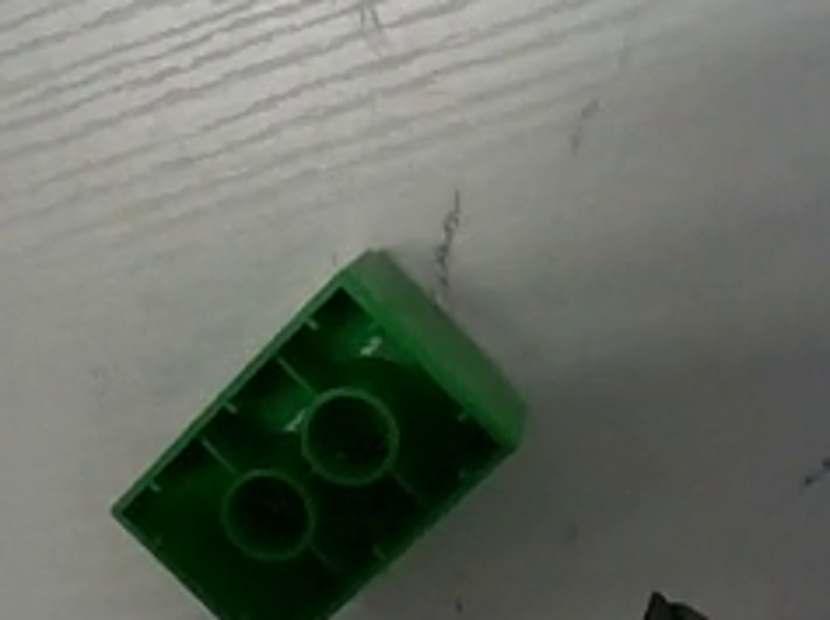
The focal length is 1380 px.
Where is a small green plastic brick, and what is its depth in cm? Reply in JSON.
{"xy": [369, 418], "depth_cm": 18.1}
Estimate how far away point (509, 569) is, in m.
0.205
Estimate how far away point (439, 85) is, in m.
0.186
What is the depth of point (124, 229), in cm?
20.0
